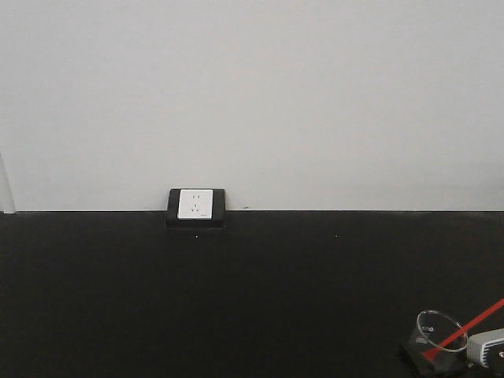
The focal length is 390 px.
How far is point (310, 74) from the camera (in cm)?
92.4
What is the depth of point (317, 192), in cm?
105.4
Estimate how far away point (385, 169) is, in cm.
103.6
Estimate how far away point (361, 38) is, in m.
0.899
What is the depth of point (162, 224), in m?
1.011
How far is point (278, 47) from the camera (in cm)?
90.2
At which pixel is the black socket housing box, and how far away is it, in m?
(218, 220), 0.990 m
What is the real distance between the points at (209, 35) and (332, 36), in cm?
28.4
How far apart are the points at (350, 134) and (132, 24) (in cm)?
58.1
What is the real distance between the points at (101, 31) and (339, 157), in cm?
64.7
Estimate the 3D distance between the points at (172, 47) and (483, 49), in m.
0.718
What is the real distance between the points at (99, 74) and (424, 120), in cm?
80.8
